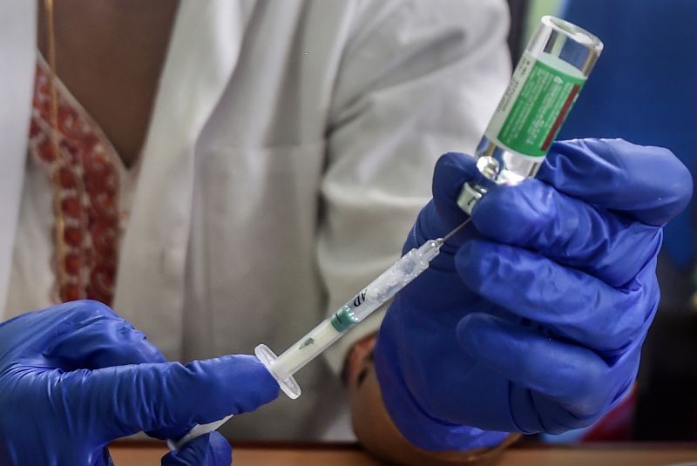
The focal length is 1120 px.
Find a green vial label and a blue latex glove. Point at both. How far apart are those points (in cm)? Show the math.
Green vial label: at (536, 104), depth ~ 33.9 cm
Blue latex glove: at (529, 296), depth ~ 35.6 cm
Gap across the image ~ 5.9 cm
Depth gap = 35.6 - 33.9 = 1.7 cm
Total distance = sqrt(gap across the image**2 + depth gap**2) = sqrt(5.9**2 + 1.7**2) = 6.1 cm
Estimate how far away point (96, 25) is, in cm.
51.9
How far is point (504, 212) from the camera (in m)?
0.347
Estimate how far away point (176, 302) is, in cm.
51.1
